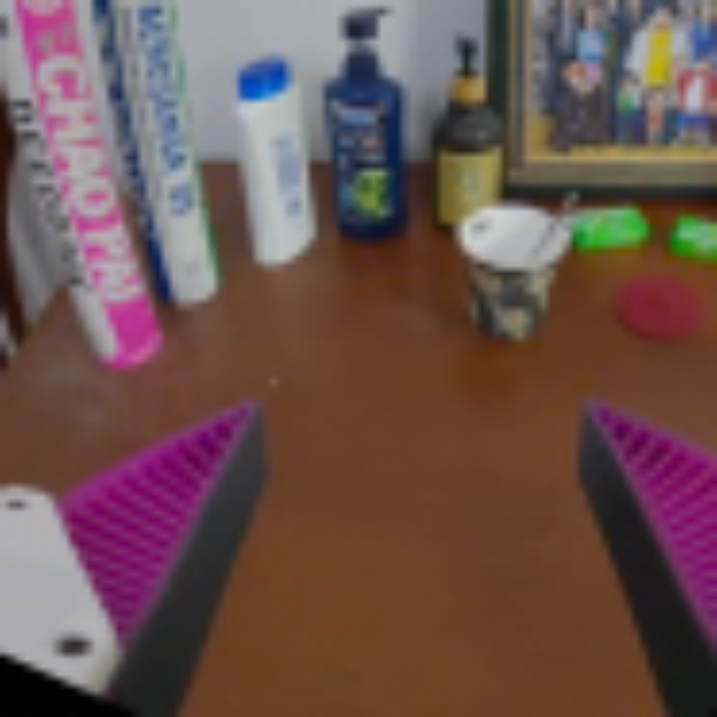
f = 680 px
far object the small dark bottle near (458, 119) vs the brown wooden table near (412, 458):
The small dark bottle.
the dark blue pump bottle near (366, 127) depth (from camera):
61.9 cm.
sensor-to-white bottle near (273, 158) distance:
61.8 cm.
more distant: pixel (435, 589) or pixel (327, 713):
Pixel (435, 589).
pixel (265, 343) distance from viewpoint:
62.2 cm.
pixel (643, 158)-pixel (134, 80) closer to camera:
Pixel (134, 80).
